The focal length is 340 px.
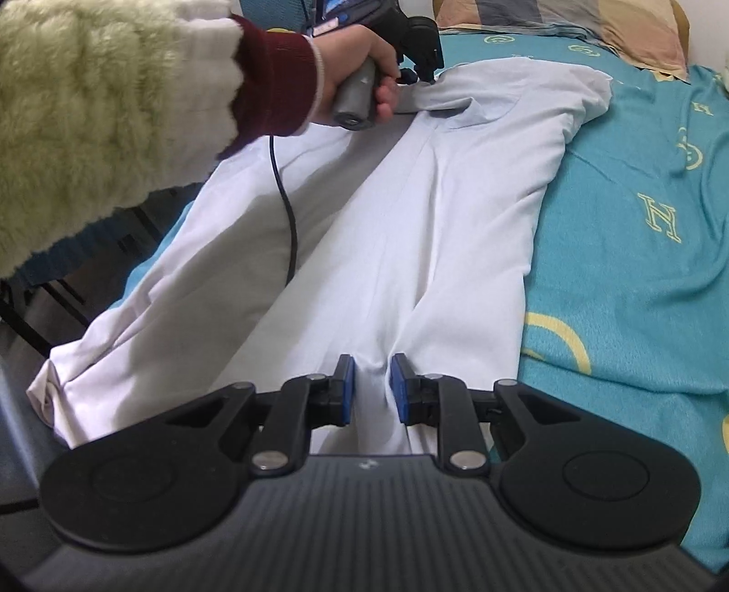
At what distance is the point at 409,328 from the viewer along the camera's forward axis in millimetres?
160

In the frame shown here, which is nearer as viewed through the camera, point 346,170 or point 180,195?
point 346,170

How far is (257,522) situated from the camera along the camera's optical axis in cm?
4.0

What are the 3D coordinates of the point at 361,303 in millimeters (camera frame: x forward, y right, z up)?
(178, -5, -11)

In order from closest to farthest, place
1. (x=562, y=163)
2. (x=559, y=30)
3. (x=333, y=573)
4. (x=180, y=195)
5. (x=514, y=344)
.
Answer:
(x=333, y=573) < (x=514, y=344) < (x=562, y=163) < (x=559, y=30) < (x=180, y=195)

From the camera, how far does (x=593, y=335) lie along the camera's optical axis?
0.151 metres

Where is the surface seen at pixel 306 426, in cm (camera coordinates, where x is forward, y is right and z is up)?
(7.3, -1.5, -3.3)

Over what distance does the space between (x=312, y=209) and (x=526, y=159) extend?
0.173m

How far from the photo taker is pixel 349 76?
0.801 feet

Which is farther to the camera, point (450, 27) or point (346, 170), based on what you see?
point (450, 27)

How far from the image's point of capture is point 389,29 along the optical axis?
0.266m

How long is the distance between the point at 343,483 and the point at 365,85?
0.910 feet

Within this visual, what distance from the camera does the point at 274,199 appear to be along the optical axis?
277 mm

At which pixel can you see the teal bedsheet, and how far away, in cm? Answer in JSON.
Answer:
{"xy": [638, 273], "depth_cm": 17.4}

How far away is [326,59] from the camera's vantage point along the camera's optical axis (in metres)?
0.220

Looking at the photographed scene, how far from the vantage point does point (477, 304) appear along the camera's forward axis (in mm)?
163

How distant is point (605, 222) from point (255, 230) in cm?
26.7

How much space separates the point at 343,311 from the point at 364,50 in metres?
0.224
